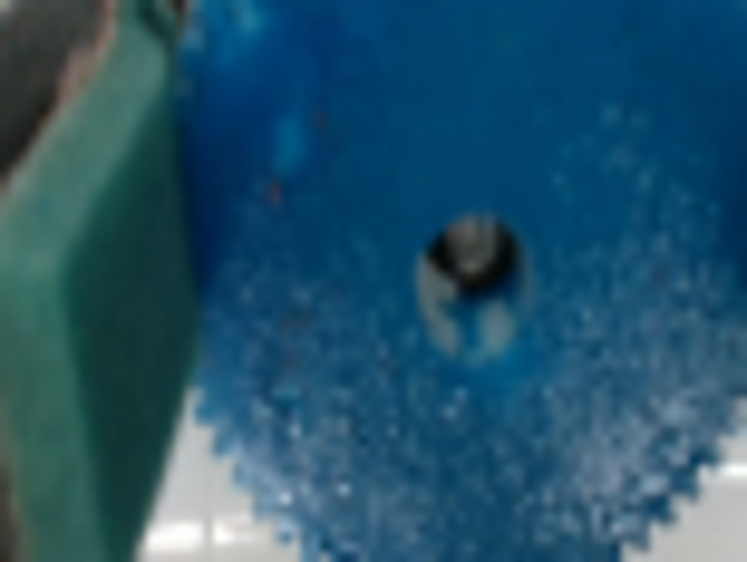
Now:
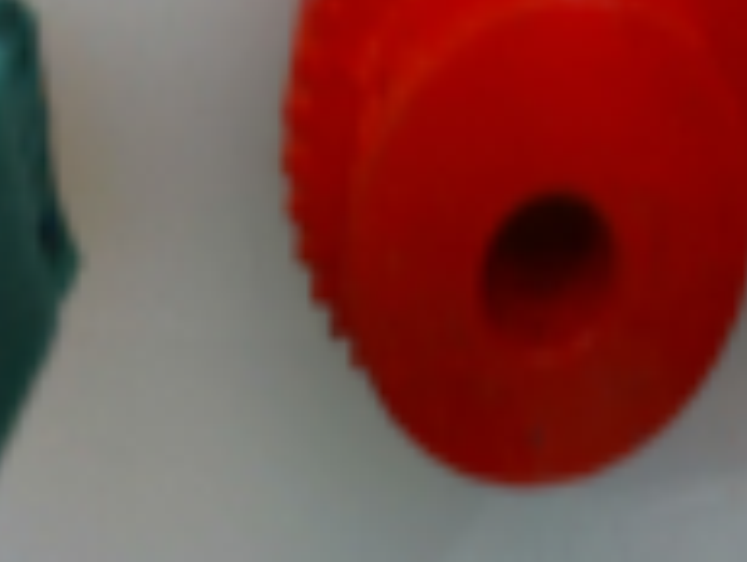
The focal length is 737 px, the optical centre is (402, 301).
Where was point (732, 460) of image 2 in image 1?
out of view
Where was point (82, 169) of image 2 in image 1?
out of view
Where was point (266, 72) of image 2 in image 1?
out of view
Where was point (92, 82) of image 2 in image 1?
out of view
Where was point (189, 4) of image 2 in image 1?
out of view
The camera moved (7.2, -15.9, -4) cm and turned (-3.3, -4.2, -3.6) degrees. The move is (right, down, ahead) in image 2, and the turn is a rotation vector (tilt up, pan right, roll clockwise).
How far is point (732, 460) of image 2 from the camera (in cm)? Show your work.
Same point in image 1: out of view, so can't triangulate
Estimated depth ≈ 31.0 cm
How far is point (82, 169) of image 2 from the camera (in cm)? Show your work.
Same point in image 1: out of view, so can't triangulate
Estimated depth ≈ 27.4 cm
